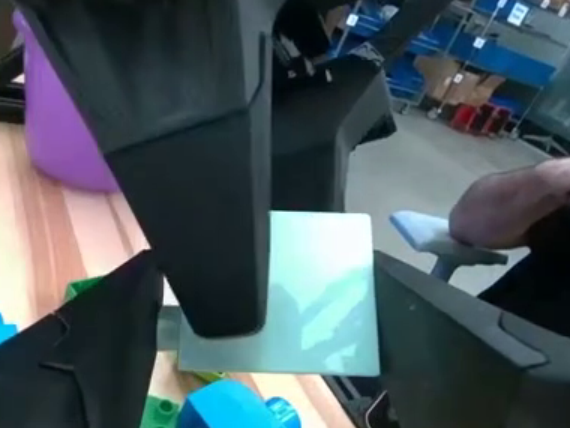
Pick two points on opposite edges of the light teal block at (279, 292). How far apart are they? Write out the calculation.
Real size: about 3.2 cm
Endpoints: (277, 373), (282, 213)
Apparent size = sqrt((282 - 277)^2 + (373 - 213)^2) = 160 px
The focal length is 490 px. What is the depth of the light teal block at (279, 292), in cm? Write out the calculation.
Distance = focal length * real size / apparent size = 490 * 3.2 / 160 = 9.8 cm
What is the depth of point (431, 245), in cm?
79.9
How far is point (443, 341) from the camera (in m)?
0.073
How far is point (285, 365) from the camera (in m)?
0.096
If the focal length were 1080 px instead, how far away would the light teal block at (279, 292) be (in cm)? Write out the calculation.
Distance = focal length * real size / apparent size = 1080 * 3.2 / 160 = 21.6 cm
